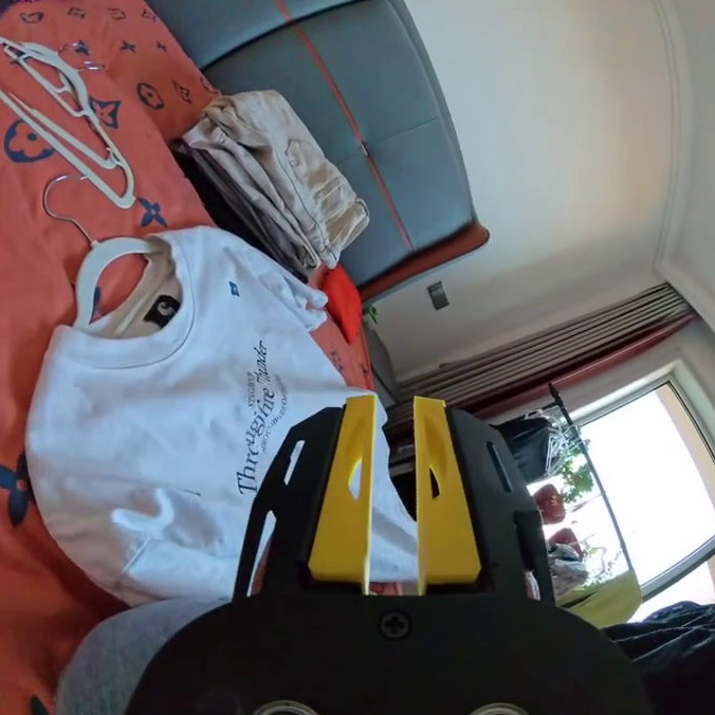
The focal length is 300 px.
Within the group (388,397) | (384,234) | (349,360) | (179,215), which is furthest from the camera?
(388,397)

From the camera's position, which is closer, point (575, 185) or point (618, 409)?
point (575, 185)

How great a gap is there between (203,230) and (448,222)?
115.7 centimetres

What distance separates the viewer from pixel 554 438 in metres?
1.213

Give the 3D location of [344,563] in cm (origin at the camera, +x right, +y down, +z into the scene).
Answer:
(-0.4, 4.7, 5.9)

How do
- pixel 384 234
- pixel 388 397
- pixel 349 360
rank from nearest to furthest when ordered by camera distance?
pixel 349 360 → pixel 384 234 → pixel 388 397

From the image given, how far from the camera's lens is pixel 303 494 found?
2.99 inches

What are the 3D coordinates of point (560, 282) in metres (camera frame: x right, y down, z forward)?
(1.405, -0.569, 1.769)

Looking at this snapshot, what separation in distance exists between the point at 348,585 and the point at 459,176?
1435 mm

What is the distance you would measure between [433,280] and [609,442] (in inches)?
70.68

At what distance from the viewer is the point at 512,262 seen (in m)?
1.683

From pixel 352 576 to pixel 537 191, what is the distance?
1920 mm

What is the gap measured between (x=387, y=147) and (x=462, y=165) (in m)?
0.378

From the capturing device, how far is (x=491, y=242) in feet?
5.229

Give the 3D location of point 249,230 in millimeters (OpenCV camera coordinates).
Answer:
(-219, -258, 556)

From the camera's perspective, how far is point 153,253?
321 millimetres

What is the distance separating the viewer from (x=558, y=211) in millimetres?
1423

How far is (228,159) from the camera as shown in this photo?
439mm

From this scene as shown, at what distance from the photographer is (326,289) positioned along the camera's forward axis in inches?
37.21

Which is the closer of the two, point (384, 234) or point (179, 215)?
point (179, 215)

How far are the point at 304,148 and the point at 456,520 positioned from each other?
0.774 metres

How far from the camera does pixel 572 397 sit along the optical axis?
5.832 ft

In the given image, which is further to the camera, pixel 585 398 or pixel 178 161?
pixel 585 398
